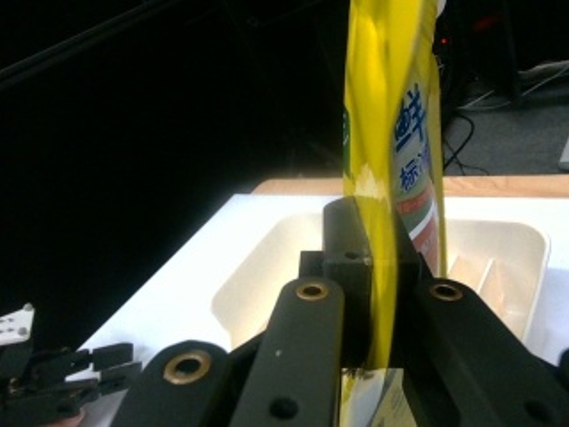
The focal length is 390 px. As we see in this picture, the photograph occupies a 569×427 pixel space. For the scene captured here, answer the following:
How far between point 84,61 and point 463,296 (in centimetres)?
121.3

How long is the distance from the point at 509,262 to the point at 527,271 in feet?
0.04

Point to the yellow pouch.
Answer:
(390, 134)

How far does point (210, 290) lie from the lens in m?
0.51

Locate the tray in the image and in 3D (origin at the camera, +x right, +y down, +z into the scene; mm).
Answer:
(509, 244), at (152, 21, 248)

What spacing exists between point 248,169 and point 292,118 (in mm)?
276

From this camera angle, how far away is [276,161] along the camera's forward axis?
1.54 m

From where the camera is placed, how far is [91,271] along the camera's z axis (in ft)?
3.54

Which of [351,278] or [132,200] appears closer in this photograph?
[351,278]

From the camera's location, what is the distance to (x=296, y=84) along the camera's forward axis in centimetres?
146.3

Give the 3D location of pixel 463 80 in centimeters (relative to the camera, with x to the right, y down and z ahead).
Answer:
(98.9, -73.4, 205.2)

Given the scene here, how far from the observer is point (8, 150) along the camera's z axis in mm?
956

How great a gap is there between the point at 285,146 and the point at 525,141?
1000 millimetres

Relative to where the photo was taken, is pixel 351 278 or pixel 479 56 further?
pixel 479 56

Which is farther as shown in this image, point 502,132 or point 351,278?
point 502,132

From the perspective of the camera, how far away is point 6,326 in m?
0.36

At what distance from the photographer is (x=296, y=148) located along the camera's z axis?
1558mm

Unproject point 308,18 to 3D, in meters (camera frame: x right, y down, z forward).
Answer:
(0.082, -0.645, 1.272)

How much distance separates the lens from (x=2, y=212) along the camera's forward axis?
953 mm
